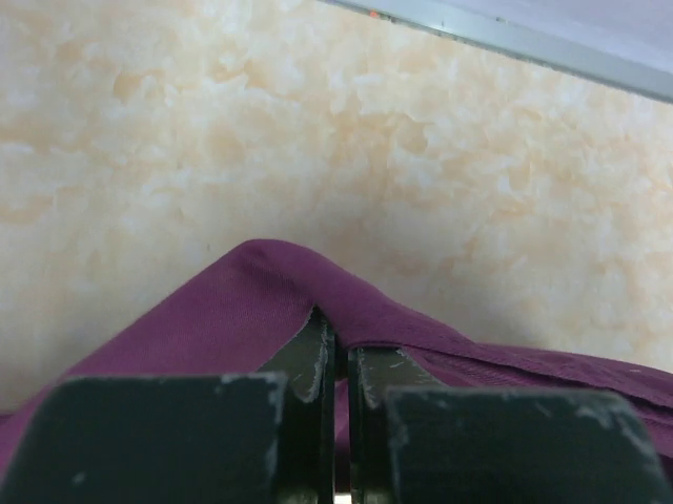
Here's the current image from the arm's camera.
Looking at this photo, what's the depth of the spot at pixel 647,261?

Maybe 36.4 centimetres.

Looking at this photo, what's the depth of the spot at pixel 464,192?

Maybe 32.2 centimetres.

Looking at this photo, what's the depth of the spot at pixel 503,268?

Maybe 33.3 centimetres.

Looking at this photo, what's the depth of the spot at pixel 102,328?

Maybe 27.3 centimetres.

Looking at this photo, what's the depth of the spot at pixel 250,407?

Maybe 3.3 centimetres.

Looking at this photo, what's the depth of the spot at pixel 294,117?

Maybe 29.1 centimetres.

